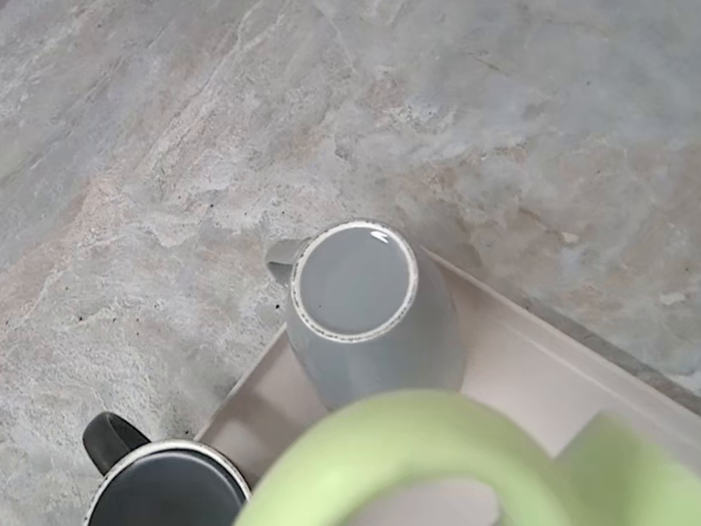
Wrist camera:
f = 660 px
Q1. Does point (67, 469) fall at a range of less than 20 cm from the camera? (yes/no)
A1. No

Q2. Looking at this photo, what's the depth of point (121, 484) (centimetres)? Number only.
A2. 26

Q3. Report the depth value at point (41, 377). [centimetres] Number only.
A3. 40

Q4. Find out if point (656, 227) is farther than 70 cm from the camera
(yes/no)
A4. No

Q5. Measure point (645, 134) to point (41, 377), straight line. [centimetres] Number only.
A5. 38

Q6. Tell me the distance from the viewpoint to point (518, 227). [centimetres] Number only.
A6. 39

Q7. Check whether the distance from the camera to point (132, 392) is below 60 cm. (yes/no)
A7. Yes

